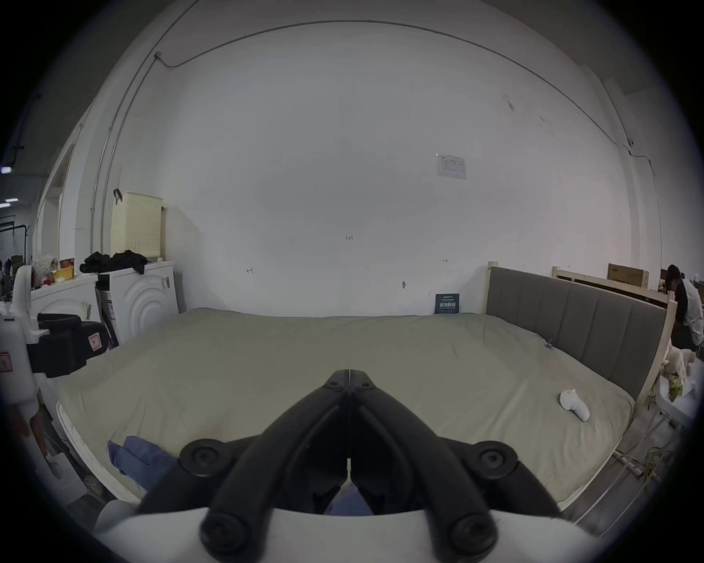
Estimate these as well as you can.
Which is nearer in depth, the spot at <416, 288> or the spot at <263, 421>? Looks like the spot at <263, 421>.
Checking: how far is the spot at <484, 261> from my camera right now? Approximately 1248 mm.
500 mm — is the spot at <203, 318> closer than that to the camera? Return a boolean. False
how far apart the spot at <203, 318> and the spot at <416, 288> I get 1314 mm.
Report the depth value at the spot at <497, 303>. The camera is 1069 mm from the spot at <497, 303>.
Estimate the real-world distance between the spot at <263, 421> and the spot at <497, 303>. Approximately 1301 mm.
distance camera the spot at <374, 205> Looks like 1194 mm.
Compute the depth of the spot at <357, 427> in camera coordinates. Somewhere near 80 mm.
